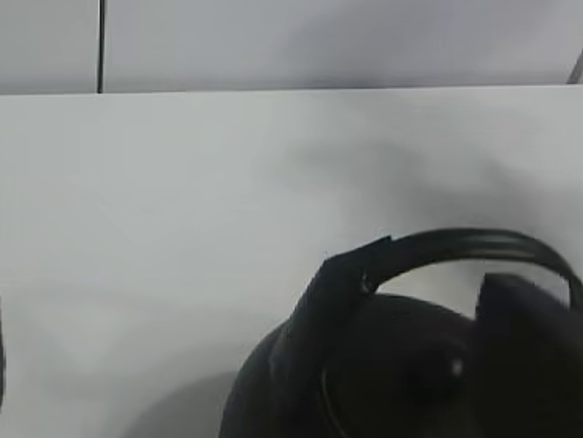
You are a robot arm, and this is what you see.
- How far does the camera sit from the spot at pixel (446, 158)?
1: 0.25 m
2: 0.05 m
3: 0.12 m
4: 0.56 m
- 4: 0.56 m
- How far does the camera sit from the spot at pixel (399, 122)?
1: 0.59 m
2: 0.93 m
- 1: 0.59 m
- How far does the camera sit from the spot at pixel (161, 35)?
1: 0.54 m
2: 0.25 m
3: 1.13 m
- 1: 0.54 m
